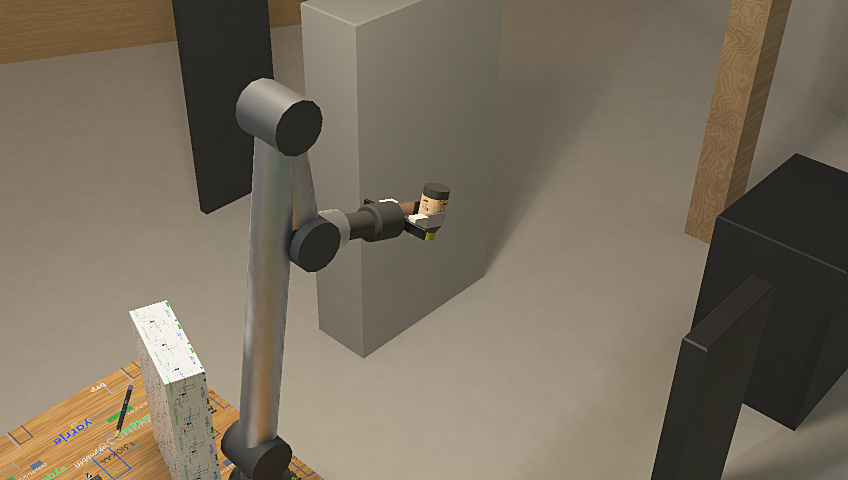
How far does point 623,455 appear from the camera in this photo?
2.60 m

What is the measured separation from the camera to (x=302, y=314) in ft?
9.97

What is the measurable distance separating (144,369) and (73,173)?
2.31 metres

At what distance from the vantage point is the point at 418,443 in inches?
103.01

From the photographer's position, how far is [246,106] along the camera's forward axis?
127.5cm

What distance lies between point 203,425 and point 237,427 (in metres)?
0.07

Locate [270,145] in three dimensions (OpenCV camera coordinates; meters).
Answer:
(-0.198, -0.122, 1.275)

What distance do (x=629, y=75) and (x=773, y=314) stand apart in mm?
2092

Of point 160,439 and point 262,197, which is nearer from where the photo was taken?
point 262,197

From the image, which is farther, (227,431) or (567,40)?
(567,40)

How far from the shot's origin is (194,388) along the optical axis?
145.2cm

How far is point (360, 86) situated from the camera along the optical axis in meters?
2.38

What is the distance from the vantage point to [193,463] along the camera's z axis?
153.1 cm

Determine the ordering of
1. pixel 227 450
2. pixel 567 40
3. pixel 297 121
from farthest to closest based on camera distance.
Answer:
1. pixel 567 40
2. pixel 227 450
3. pixel 297 121

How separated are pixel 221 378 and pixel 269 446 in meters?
1.33

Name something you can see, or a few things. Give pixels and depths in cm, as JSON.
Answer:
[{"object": "box", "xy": [175, 394], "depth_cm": 144.0}, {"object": "bottle", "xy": [433, 203], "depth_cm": 159.8}]

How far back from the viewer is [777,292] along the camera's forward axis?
2.52 metres

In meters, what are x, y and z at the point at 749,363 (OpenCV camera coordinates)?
(0.724, 0.275, 2.199)
